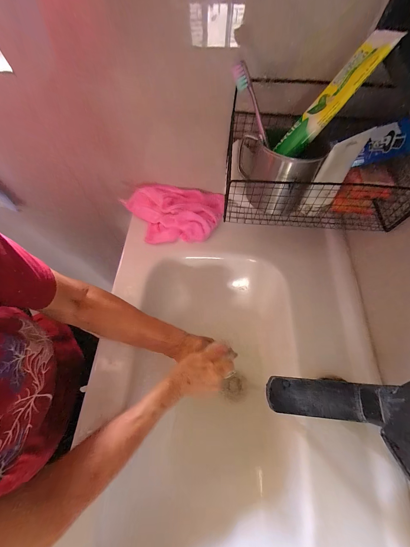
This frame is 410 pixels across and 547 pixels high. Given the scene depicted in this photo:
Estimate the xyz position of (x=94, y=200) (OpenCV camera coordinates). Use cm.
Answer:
(-29.6, -19.5, 57.5)

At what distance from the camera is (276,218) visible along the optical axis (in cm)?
34.9

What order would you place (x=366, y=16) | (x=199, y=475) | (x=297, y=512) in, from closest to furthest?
(x=366, y=16) → (x=297, y=512) → (x=199, y=475)

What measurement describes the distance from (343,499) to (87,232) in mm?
795

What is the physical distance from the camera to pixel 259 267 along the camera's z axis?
0.480 m

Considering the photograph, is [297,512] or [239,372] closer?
[297,512]

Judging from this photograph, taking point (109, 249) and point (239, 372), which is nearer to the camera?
point (239, 372)

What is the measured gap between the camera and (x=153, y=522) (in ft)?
1.089

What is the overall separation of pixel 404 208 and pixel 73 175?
65.0 cm

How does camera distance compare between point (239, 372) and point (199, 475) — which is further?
point (239, 372)

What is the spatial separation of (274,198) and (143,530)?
54.6 cm

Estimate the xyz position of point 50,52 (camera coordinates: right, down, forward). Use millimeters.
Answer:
(-224, -321, 318)

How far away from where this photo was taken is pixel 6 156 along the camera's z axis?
47.4cm

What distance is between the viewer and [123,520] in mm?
333

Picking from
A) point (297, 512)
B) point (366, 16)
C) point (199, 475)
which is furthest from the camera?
point (199, 475)

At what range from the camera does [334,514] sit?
0.312 m

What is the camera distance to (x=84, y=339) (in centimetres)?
59.7

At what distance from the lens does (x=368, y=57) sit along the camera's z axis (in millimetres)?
252

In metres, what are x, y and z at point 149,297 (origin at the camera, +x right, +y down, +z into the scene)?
(-0.131, 0.056, 0.506)

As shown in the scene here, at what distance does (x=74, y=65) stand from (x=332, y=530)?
2.536 ft

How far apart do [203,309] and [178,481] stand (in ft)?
1.059

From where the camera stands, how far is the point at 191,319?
52.1cm

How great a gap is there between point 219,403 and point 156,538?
0.215 m
